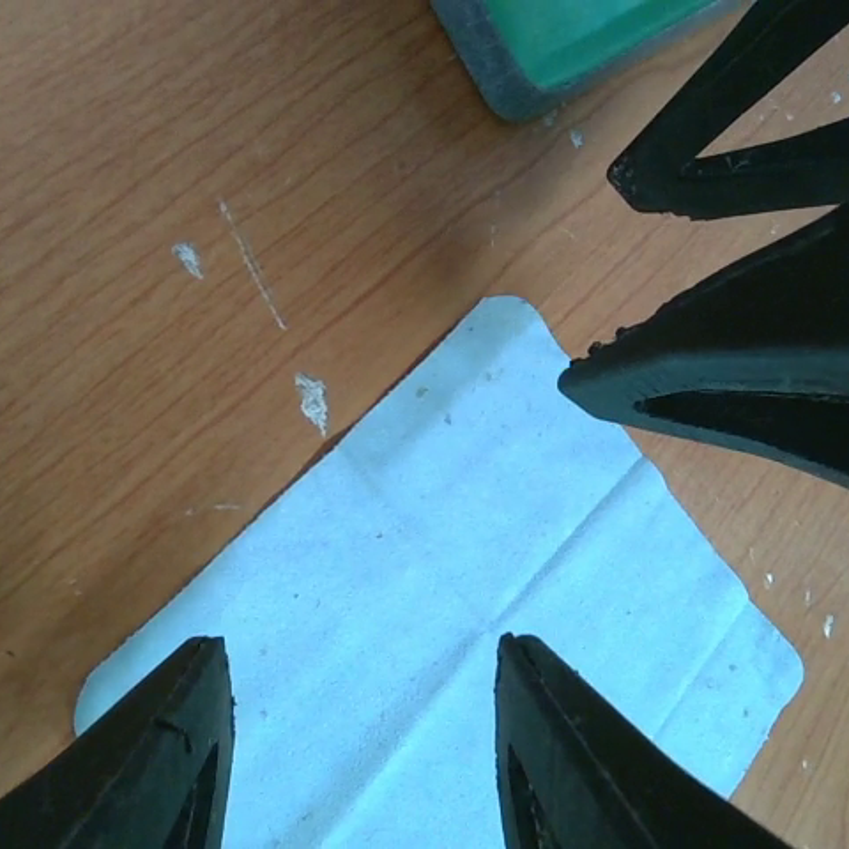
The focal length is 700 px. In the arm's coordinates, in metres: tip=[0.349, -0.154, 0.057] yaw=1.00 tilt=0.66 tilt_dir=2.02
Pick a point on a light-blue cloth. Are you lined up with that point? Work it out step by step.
Light-blue cloth: at (478, 512)
Where the gripper would land, going straight down: (275, 626)
Offset right in the image ~ 0.048 m
Offset up in the image ~ 0.022 m
Image right, in the arm's axes = (cos(yaw), sin(yaw)) = (cos(1.00), sin(1.00)) = (0.540, 0.841)
Image up, in the arm's axes = (-sin(yaw), cos(yaw)) = (-0.841, 0.540)
Move = offset right * image right + offset up * image up = 0.048 * (0.540, 0.841) + 0.022 * (-0.841, 0.540) = (0.007, 0.052) m
Target = tip + move = (0.349, -0.154) + (0.007, 0.052) = (0.356, -0.102) m
Length of the move = sqrt(0.007**2 + 0.052**2) = 0.052 m
Lined up (within 0.02 m)? 0.052 >= 0.02, so no
